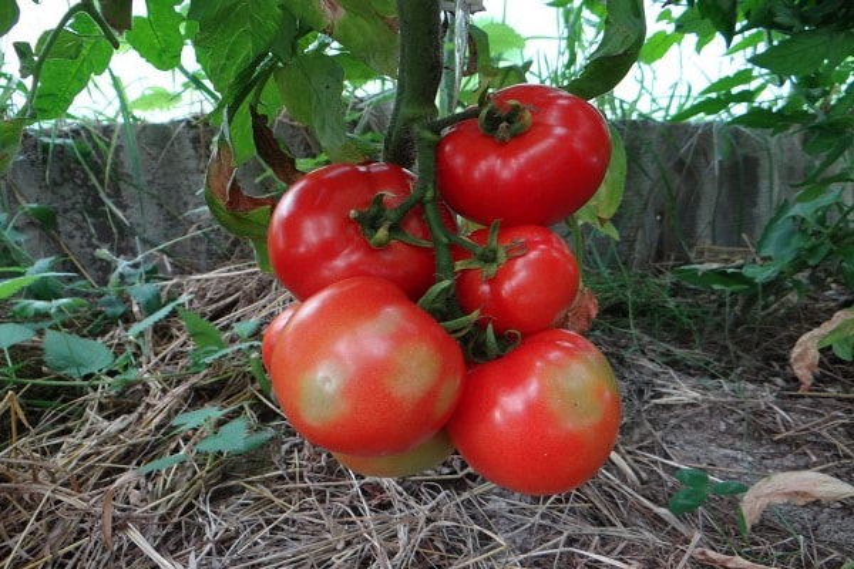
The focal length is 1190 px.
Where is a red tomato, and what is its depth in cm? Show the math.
Pixel: (366, 370)
Edges: (276, 342), (457, 397)
Span in the image = sqrt((457 - 276)^2 + (397 - 342)^2) = 189 px
Actual span ≈ 7.7 cm
Distance = focal length * actual span / span in the image = 1190 * 7.7 / 189 = 48.5 cm
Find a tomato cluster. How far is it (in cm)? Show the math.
Pixel: (493, 293)
Edges: (399, 475), (507, 88)
Span in the image = sqrt((507 - 399)^2 + (475 - 88)^2) = 402 px
Actual span ≈ 17.3 cm
Distance = focal length * actual span / span in the image = 1190 * 17.3 / 402 = 51.2 cm
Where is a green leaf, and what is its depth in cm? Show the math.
Pixel: (608, 189)
Edges: (598, 229), (618, 131)
Span in the image = sqrt((618 - 598)^2 + (229 - 131)^2) = 100 px
Actual span ≈ 5.4 cm
Distance = focal length * actual span / span in the image = 1190 * 5.4 / 100 = 64.3 cm
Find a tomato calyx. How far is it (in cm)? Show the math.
Pixel: (385, 224)
Edges: (353, 209), (430, 245)
Span in the image = sqrt((430 - 353)^2 + (245 - 209)^2) = 85 px
Actual span ≈ 3.7 cm
Distance = focal length * actual span / span in the image = 1190 * 3.7 / 85 = 51.8 cm
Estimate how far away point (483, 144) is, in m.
0.521
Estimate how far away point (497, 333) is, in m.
0.522
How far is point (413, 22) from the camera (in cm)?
53.4
